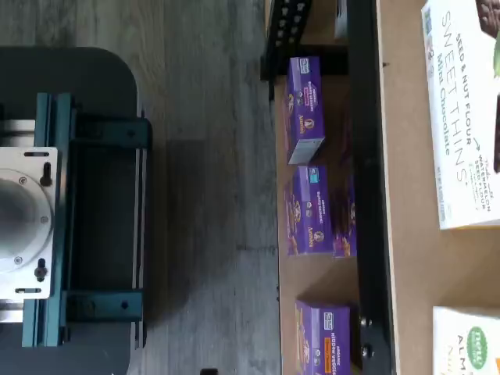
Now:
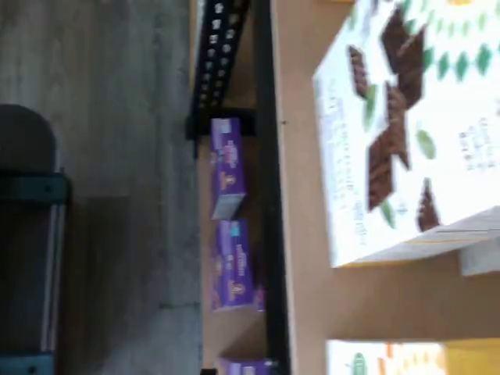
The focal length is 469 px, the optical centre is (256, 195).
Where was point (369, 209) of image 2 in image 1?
[496, 169]
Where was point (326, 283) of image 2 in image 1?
[431, 245]
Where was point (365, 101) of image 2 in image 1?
[494, 40]
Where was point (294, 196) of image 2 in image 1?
[398, 149]
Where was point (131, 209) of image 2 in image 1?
[208, 153]
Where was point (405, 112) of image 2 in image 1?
out of view
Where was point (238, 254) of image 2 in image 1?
[318, 201]
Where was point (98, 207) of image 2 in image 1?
[176, 151]
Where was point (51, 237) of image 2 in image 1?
[136, 182]
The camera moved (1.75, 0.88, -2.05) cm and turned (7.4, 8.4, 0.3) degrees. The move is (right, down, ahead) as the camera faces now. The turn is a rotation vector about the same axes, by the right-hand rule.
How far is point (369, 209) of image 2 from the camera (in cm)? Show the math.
Same point in image 1: (496, 169)
Lens distortion: small
Without the rotation = (496, 169) rotated by (-7.4, -8.4, -0.3) degrees = (415, 228)
Disparity in x = 415 − 369 = 46 px
Pixels from centre = 415 − 256 = 159 px
Depth = (focal length × move right − pixels from centre × move ahead) / disparity = (469 × 1.75 − 159 × (-2.05)) / 46 = (820.75 − (-325.95)) / 46 = 1146.7 / 46 = 24.9 cm
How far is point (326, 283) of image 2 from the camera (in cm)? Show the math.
Same point in image 1: (431, 245)
Lens distortion: small
Without the rotation = (431, 245) rotated by (-7.4, -8.4, -0.3) degrees = (359, 303)
Disparity in x = 359 − 326 = 33 px
Pixels from centre = 359 − 256 = 103 px
Depth = (focal length × move right − pixels from centre × move ahead) / disparity = (469 × 1.75 − 103 × (-2.05)) / 33 = (820.75 − (-211.15)) / 33 = 1031.9 / 33 = 31.3 cm
